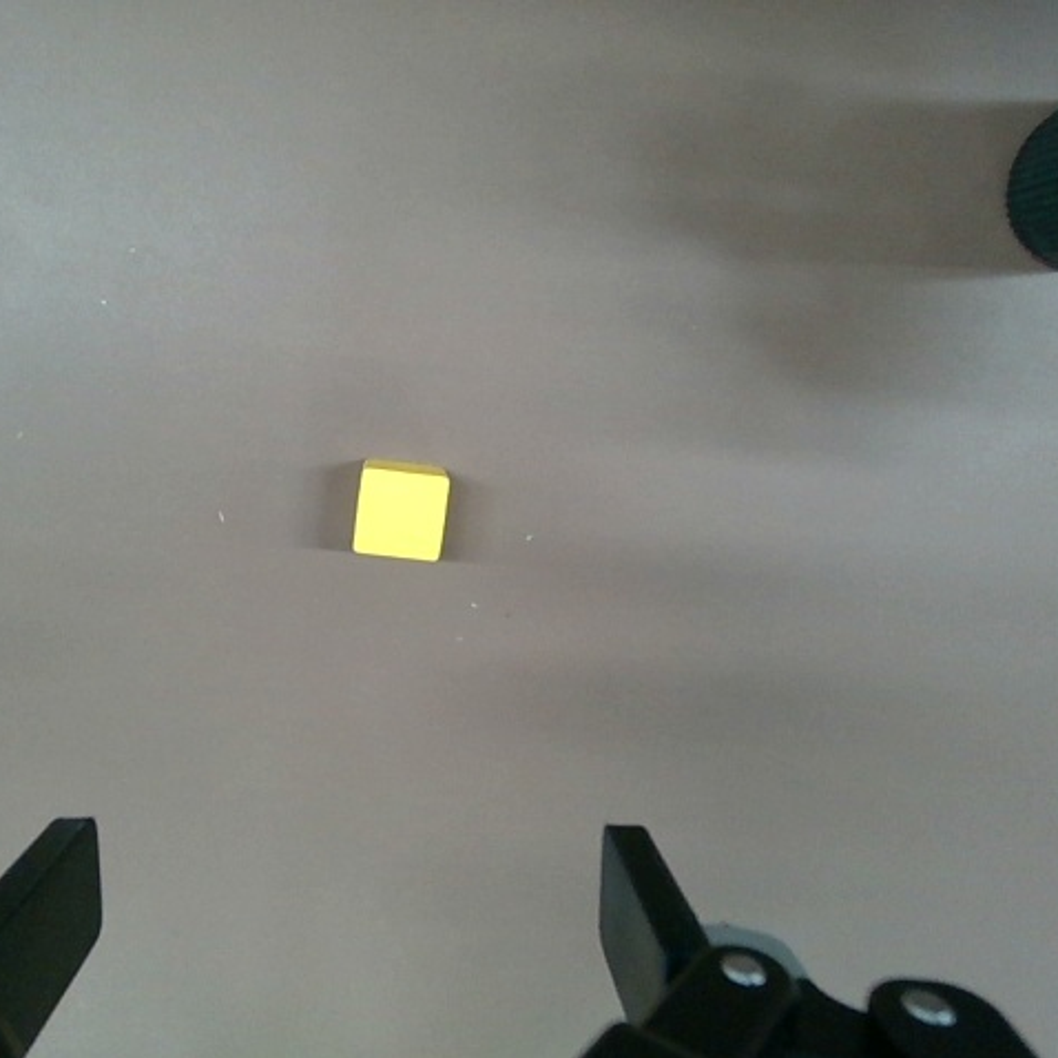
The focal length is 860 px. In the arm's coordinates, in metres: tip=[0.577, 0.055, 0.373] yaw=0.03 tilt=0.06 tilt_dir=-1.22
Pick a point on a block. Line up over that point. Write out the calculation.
Block: pixel (401, 512)
Going straight down, the gripper lands at: (378, 539)
Offset right in the picture ≈ 0.012 m
Offset up in the picture ≈ 0.016 m
Picture right, in the arm's axes = (cos(yaw), sin(yaw)) = (cos(0.03), sin(0.03)) = (1.000, 0.030)
Picture up, in the arm's axes = (-sin(yaw), cos(yaw)) = (-0.030, 1.000)
Move = offset right × picture right + offset up × picture up = 0.012 × (1.000, 0.030) + 0.016 × (-0.030, 1.000) = (0.012, 0.016) m
Target = tip + move = (0.577, 0.055) + (0.012, 0.016) = (0.589, 0.071) m
Length of the move = √(0.012² + 0.016²) = 0.02000 m
Lined up to begin with (within 0.02 m)? 0.02000 ≥ 0.02, so no
